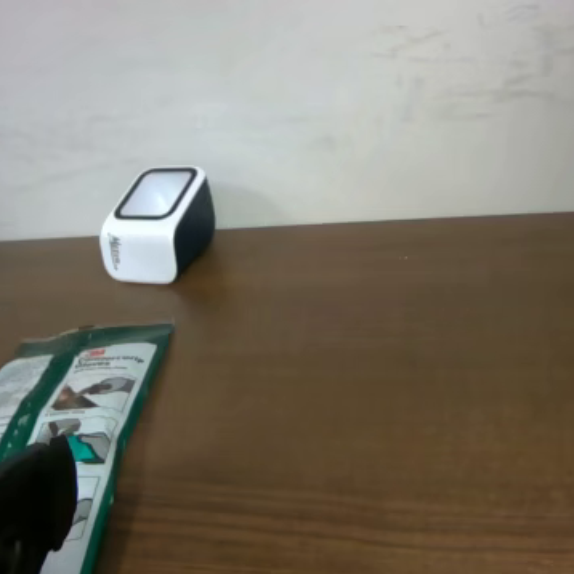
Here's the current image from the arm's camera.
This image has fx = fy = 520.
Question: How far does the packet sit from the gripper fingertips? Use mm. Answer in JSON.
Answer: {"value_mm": 329}

